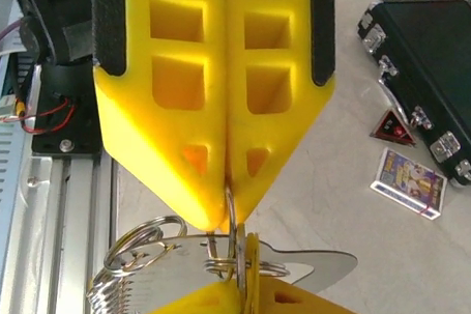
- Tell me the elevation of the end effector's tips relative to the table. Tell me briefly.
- The tips are 12.3 inches up.
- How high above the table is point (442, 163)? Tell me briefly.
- Its height is 0.8 inches.
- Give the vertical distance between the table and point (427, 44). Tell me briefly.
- Its height is 2.6 inches.
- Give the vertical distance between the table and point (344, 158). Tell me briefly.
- It's 0.0 inches up.
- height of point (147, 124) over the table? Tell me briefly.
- It's 13.4 inches up.
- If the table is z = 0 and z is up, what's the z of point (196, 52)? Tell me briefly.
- Its height is 13.7 inches.
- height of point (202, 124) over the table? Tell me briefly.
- Its height is 13.4 inches.
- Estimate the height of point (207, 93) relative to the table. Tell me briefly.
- Its height is 13.6 inches.
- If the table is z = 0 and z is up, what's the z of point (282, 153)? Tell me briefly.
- Its height is 13.3 inches.
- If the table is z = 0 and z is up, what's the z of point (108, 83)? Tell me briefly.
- It's 13.6 inches up.
